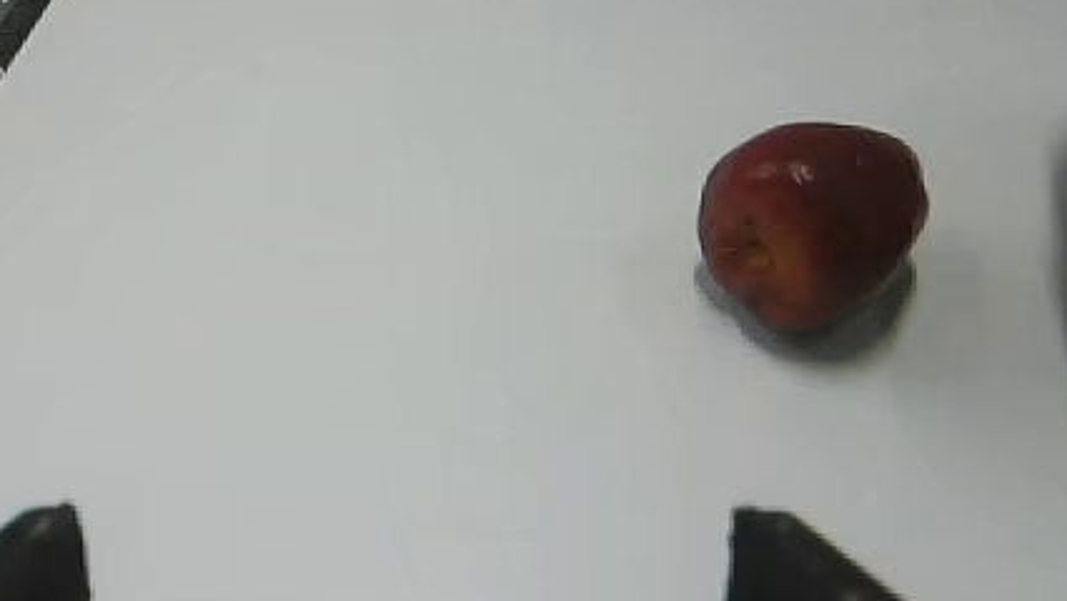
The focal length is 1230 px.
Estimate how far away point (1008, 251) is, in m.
0.489
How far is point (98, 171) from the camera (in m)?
0.544
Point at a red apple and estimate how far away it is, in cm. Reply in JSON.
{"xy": [807, 224], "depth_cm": 42.6}
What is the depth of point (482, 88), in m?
0.574
